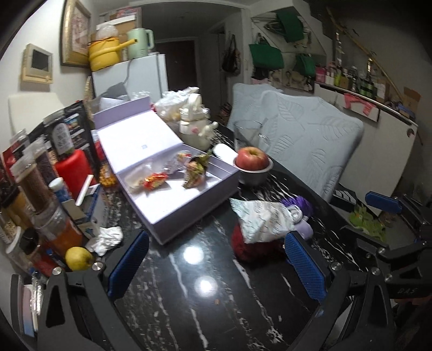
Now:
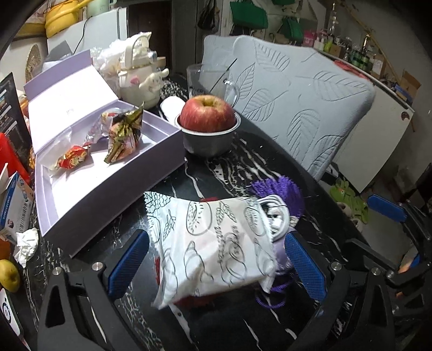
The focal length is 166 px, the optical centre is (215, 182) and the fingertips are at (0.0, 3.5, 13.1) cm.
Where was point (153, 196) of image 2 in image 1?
[234, 200]
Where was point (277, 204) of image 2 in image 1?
[295, 209]
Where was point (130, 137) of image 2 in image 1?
[203, 172]
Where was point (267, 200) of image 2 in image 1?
[289, 208]
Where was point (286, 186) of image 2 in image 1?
[301, 201]
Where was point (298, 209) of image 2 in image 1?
[308, 213]
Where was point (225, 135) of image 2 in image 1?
[265, 172]
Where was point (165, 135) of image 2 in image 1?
[227, 172]
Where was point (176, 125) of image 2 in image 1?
[235, 166]
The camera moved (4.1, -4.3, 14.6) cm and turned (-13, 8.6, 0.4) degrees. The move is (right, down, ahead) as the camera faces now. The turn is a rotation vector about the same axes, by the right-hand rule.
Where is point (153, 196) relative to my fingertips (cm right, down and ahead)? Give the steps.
Match in image 1: (234, 200)
Lens distortion: small
Without the rotation = (234, 200) rotated by (13, -8.6, -0.4) degrees = (209, 162)
Parallax in x = 209 - 153 = 56 px
Pixels from centre = 209 - 215 = -6 px
Depth = (focal length * move right - pixels from centre * move ahead) / parallax = (166 * 4.1 - (-6) * 14.6) / 56 = (680.6 - (-87.6)) / 56 = 768.2 / 56 = 13.7 cm
Right of the camera: about -5.4 cm
Down from the camera: about 1.2 cm
Offset = (right, down, depth) - fingertips = (-5.4, 1.2, 13.7) - (0.0, 3.5, 13.1) = (-5.4, -2.3, 0.6) cm
Between the fingers? no
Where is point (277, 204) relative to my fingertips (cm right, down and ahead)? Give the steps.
Match in image 1: (295, 209)
Lens distortion: too large to triangulate
Depth: about 17.3 cm
Right of the camera: about 6.9 cm
Down from the camera: about 2.4 cm
Offset = (right, down, depth) - fingertips = (6.9, 2.4, 17.3) - (0.0, 3.5, 13.1) = (6.9, -1.1, 4.2) cm
Between the fingers? no
